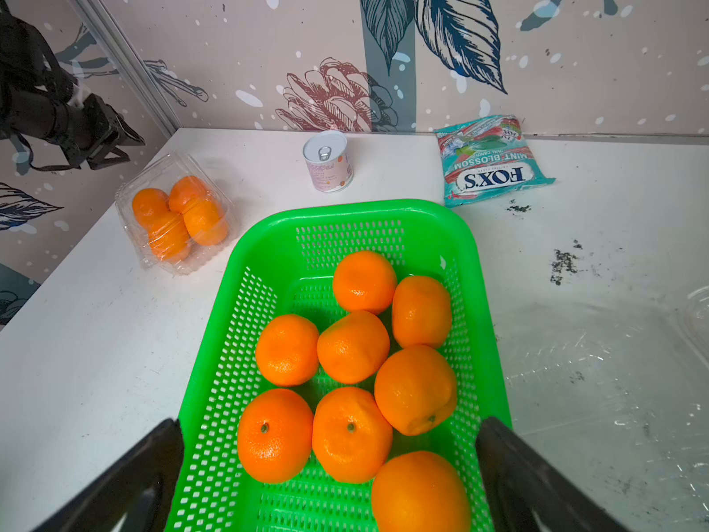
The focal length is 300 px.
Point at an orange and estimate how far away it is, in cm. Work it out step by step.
Location: (418, 499)
Opposite edges: (372, 491), (465, 491)
Apparent span = 465 - 372 = 93 px
Real span ≈ 7.1 cm
Depth = focal length * real span / apparent span = 300 * 7.1 / 93 = 22.9 cm
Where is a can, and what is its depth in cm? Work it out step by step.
Location: (324, 150)
Opposite edges: (306, 165), (347, 158)
Apparent span = sqrt((347 - 306)^2 + (165 - 158)^2) = 42 px
Real span ≈ 6.6 cm
Depth = focal length * real span / apparent span = 300 * 6.6 / 42 = 47.1 cm
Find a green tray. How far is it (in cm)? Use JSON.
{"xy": [288, 253], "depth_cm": 38.8}
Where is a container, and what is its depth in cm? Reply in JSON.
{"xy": [200, 229], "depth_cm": 45.6}
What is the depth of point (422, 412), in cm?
25.1
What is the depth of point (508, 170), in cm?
41.4
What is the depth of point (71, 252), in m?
0.596
